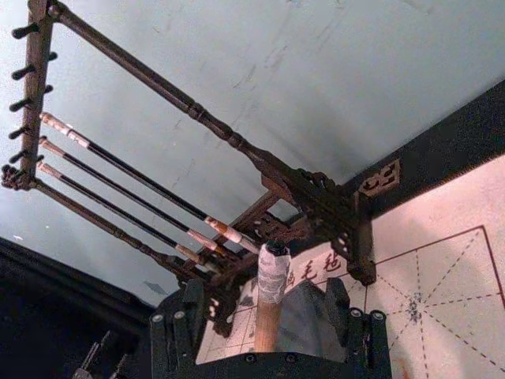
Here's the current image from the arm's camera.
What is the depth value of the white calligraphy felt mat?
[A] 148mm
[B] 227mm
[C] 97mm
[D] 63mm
B

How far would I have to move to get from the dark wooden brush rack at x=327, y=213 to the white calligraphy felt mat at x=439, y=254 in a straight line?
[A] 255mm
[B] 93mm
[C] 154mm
B

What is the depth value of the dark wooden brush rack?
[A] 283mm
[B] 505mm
A

